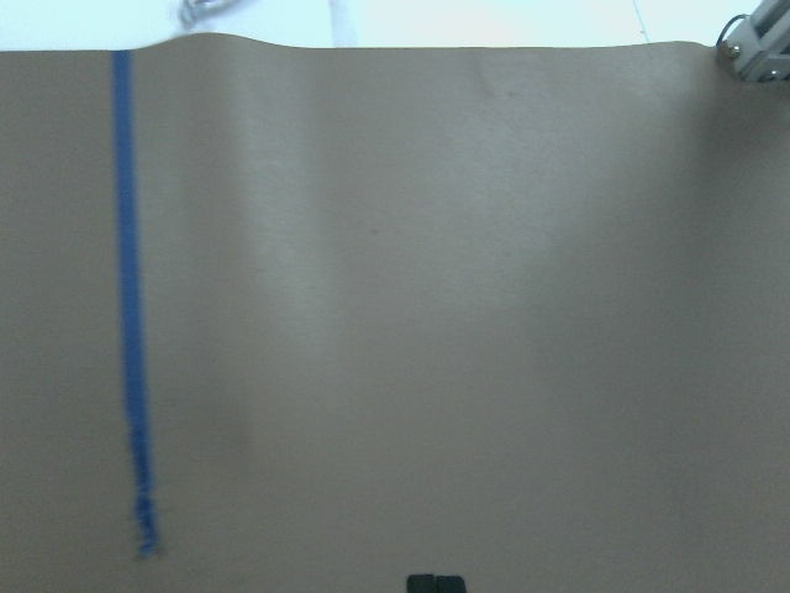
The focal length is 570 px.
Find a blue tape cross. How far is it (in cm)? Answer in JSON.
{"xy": [136, 394], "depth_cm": 25.8}
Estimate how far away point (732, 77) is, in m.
0.37
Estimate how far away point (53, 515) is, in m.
0.24
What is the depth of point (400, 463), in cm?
26.5
